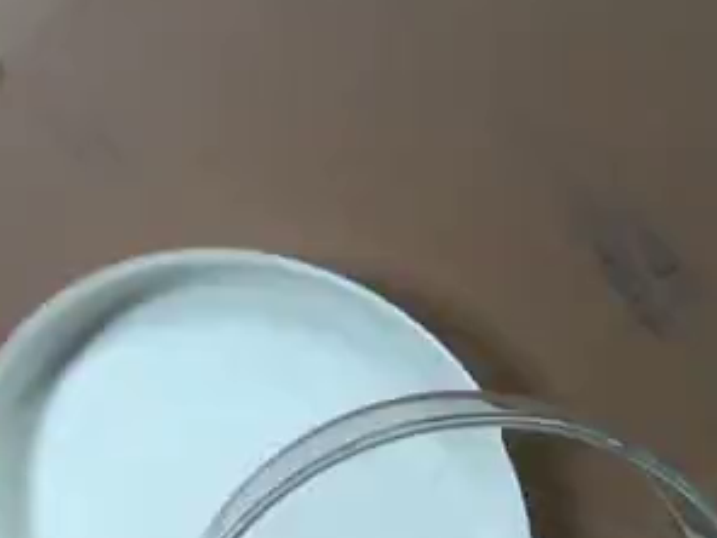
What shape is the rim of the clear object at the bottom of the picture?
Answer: The part of the rim in view is a curved arc, as if it belongs to something round.
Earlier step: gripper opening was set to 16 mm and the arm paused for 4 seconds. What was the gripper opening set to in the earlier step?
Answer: The gripper opening was set to 16 mm.
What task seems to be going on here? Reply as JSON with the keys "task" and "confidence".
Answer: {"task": "unclear, possibly handling tableware on a table", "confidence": "low"}
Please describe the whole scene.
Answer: A round white dish with a raised rim sits on a brown surface, partly cut off by the edge of the view. The curved rim of a clear, glass-like object overlaps it at the bottom. The rest of the surface is mostly bare, with a darker mark over on the right, and the picture is a little blurry.
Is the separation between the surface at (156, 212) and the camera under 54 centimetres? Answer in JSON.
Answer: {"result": true}
